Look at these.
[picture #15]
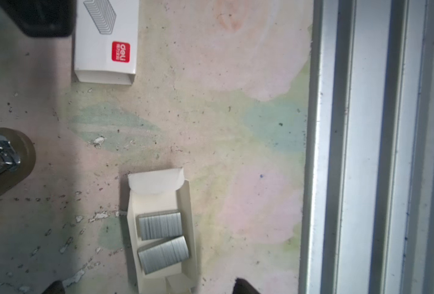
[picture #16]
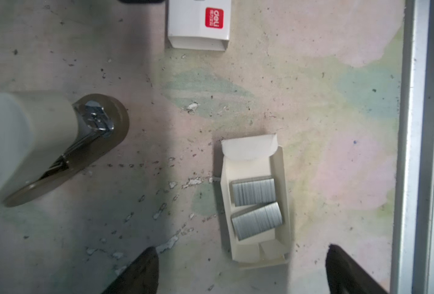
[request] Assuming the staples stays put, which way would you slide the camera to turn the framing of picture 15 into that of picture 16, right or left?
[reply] left
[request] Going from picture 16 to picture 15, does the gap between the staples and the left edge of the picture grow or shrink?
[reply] shrink
